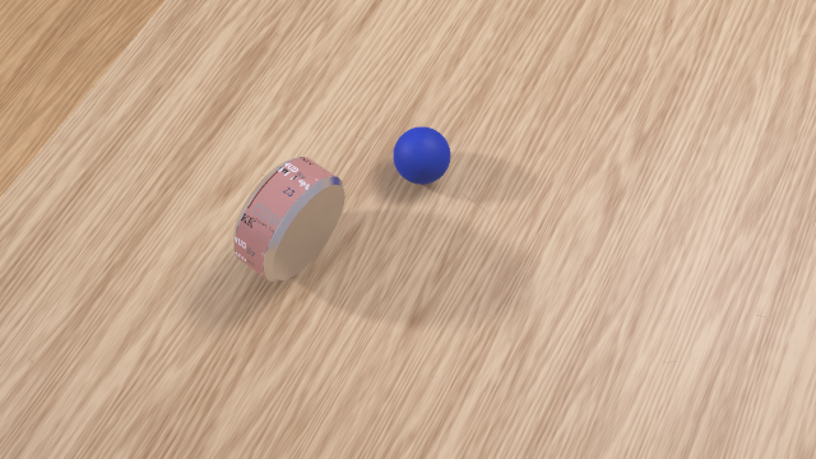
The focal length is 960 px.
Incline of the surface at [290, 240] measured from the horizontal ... 90 degrees
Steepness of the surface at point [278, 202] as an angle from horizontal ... 13 degrees
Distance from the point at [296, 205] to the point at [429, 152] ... 12.0 cm
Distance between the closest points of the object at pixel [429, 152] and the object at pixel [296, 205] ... 4.9 cm
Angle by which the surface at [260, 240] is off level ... 51 degrees
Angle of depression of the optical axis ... 62 degrees
